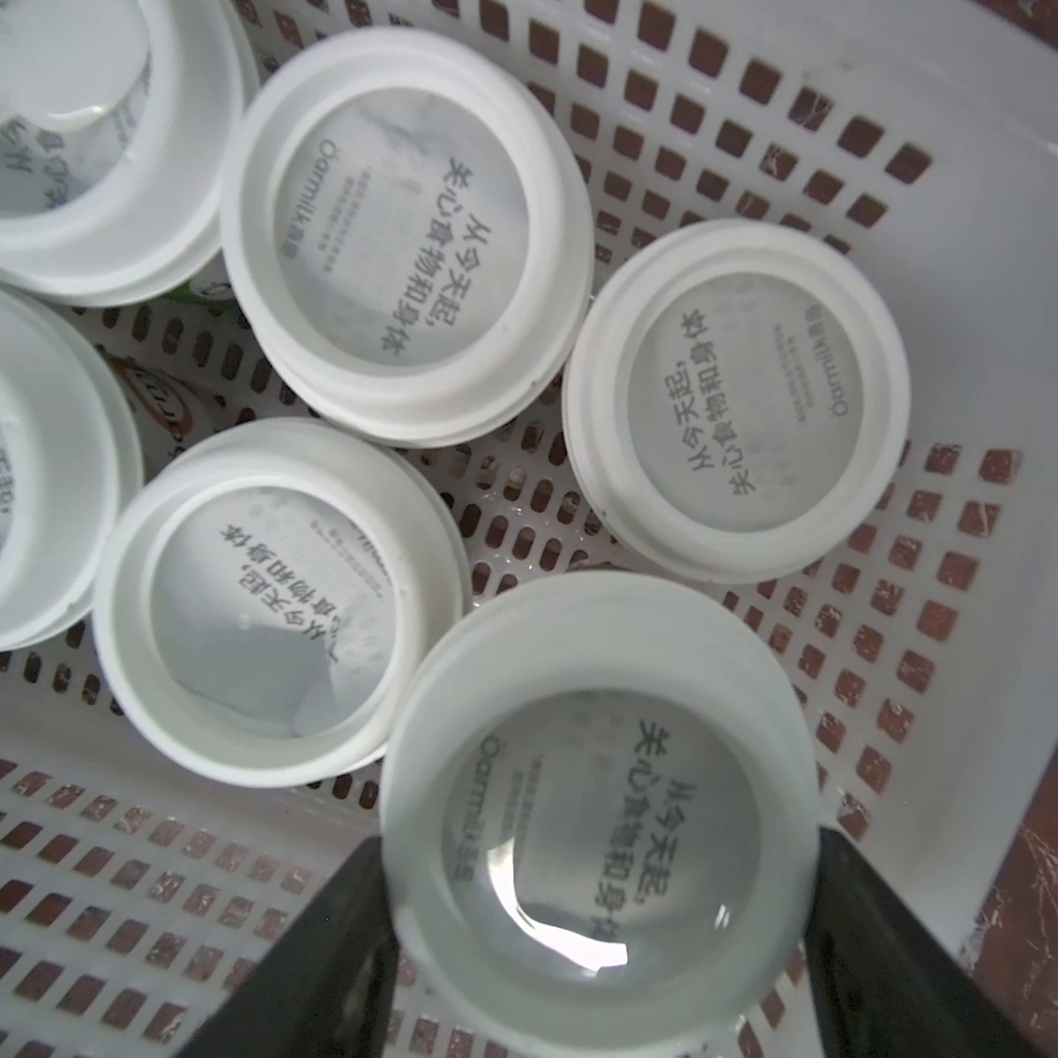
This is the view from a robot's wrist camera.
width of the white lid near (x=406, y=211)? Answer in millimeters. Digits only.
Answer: 66
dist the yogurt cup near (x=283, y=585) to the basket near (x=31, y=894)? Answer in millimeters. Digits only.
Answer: 121
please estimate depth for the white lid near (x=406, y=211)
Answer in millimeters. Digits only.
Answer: 117
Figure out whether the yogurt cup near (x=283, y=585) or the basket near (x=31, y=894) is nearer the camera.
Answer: yogurt cup
